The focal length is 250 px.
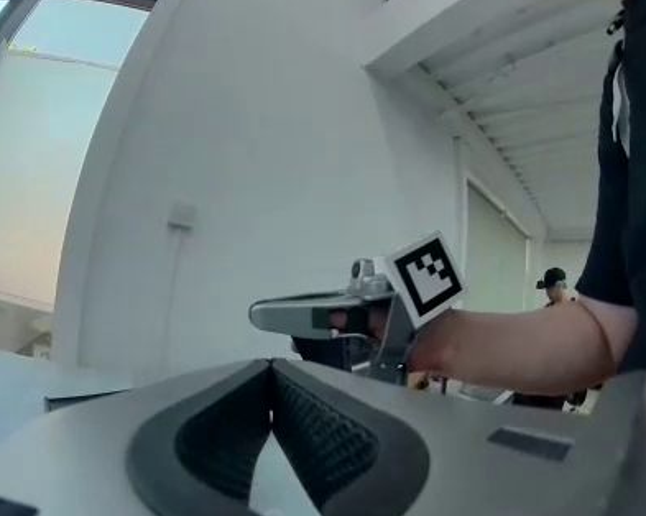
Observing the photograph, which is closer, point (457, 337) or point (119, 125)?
point (457, 337)

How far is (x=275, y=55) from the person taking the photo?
3.158ft

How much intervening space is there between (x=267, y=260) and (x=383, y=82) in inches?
55.08

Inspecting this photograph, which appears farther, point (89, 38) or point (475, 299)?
point (475, 299)

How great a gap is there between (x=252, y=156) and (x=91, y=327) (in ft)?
2.878

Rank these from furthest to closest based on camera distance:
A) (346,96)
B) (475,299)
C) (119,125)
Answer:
(475,299), (346,96), (119,125)

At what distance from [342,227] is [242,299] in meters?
0.587

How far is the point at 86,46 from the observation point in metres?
0.650

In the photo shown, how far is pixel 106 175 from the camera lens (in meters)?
0.587

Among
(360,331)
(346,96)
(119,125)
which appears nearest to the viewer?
(360,331)

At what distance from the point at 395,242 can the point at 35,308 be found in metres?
1.910

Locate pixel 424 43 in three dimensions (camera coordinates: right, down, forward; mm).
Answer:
(639, -1168, 1118)

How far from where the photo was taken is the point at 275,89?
968 mm

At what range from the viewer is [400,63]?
4.243 feet

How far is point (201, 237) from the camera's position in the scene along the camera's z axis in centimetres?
81.0

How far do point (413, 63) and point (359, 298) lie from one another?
5.554ft

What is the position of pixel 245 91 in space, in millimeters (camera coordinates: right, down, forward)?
(-298, -712, 883)

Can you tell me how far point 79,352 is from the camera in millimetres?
552

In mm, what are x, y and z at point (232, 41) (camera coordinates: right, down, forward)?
(-354, -976, 830)

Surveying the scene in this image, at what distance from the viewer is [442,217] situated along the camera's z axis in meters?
1.813

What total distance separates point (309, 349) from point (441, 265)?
5.83 inches

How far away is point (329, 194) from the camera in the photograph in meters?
1.156

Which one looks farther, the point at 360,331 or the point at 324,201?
the point at 324,201
